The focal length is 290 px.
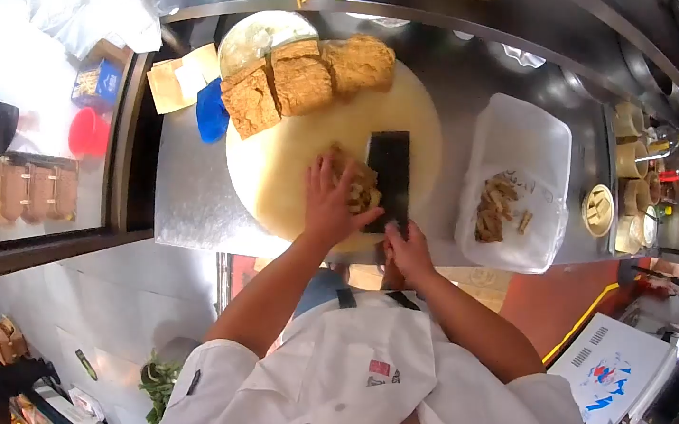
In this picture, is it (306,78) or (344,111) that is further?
(344,111)

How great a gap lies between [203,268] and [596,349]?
2634 mm

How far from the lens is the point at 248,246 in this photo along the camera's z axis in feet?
4.977

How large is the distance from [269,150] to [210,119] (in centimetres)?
20.7

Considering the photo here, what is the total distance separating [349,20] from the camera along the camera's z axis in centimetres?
65.3

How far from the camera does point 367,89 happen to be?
56.6cm

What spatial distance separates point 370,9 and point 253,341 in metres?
0.798

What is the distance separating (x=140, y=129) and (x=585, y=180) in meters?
1.432

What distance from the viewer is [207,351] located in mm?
321

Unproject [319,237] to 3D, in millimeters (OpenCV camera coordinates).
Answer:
(-36, 46, 524)

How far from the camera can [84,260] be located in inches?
53.48

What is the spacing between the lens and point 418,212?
24.82 inches

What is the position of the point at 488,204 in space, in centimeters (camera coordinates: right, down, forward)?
(35.8, -1.6, 63.7)

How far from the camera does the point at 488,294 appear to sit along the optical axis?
1.597 metres

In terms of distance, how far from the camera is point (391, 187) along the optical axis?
0.585 m

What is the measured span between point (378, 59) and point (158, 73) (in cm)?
54.8

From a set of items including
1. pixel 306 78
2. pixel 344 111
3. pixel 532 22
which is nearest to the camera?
pixel 306 78

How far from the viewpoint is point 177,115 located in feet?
2.141

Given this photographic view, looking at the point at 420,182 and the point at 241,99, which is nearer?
the point at 241,99

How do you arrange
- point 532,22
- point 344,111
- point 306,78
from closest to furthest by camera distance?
point 306,78 → point 344,111 → point 532,22

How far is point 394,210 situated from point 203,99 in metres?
0.532

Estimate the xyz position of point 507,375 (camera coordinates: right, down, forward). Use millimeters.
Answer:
(244, 246, 327)
